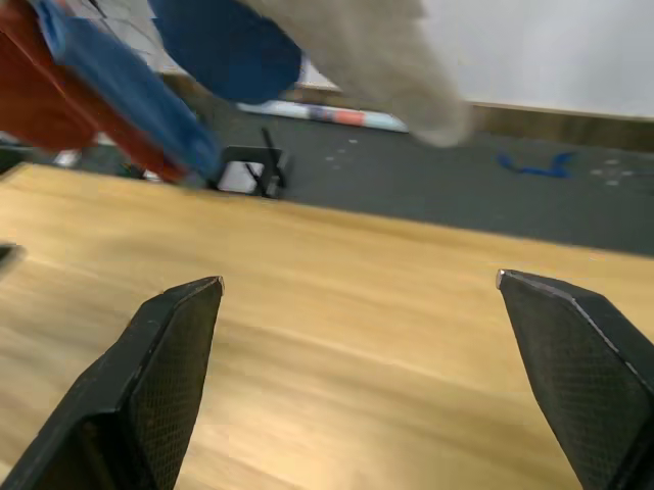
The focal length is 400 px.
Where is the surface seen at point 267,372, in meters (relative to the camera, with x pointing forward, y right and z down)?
(0.262, -0.041, 0.087)

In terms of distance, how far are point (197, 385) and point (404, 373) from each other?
0.178 metres

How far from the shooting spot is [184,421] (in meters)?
0.076

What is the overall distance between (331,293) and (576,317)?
0.702ft

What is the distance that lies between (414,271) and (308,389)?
0.104 m

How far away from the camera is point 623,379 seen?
60mm

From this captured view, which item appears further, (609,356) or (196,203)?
(196,203)

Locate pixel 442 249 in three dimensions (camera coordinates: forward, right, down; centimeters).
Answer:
(27.3, 7.8, 0.6)

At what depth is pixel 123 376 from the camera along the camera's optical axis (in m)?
0.060

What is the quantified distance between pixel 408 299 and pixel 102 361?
21.8 centimetres

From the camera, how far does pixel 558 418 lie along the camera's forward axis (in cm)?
7.7

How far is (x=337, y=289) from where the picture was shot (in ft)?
0.918

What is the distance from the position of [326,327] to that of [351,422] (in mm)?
62

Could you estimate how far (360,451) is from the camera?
22.5 cm

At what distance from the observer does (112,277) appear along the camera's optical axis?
34.2 cm

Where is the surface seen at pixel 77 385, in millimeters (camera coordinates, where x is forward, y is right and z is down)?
(61, -39, 23)

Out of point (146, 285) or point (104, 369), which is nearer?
point (104, 369)

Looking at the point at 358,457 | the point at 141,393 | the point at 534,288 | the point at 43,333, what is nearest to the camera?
the point at 141,393

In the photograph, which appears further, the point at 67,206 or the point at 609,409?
the point at 67,206

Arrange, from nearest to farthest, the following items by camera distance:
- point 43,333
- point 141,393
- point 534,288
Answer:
point 141,393 → point 534,288 → point 43,333

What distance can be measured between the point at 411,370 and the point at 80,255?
0.311 m

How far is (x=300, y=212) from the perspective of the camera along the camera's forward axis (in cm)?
32.3

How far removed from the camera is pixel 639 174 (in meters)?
0.951
